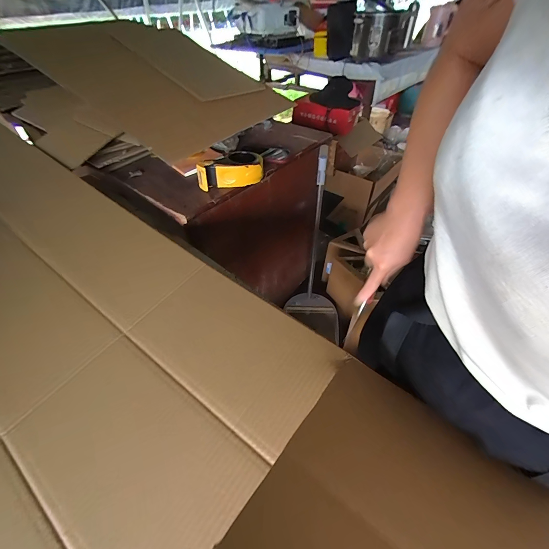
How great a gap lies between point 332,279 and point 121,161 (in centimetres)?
96.3

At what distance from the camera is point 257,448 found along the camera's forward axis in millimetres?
365

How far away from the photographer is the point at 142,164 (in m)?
0.842

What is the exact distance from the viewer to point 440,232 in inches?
9.37

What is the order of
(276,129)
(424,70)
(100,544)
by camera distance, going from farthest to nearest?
(424,70)
(276,129)
(100,544)

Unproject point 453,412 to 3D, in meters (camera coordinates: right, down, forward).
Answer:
(0.215, 0.166, 0.333)

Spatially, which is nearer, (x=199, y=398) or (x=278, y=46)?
(x=199, y=398)

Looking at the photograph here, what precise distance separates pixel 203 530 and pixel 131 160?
2.983 feet

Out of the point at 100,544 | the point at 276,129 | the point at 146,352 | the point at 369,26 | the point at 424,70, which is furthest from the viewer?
the point at 424,70

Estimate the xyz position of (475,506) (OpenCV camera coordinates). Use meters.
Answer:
(0.222, 0.256, 0.306)

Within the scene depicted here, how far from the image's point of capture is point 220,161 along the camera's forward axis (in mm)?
725

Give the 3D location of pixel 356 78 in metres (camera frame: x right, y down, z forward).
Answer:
(0.471, -1.124, 1.589)

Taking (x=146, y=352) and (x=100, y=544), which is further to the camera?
(x=146, y=352)

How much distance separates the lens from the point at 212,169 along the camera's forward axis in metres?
0.701

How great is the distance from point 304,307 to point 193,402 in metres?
0.956

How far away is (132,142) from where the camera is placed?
84.4 cm

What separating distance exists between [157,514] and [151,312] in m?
0.290

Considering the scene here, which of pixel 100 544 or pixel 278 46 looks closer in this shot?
pixel 100 544

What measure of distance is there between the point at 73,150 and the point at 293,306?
1011 millimetres

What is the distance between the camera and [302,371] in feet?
1.437

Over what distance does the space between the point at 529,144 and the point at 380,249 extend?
230 mm

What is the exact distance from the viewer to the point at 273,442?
0.367m

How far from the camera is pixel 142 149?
0.859 metres
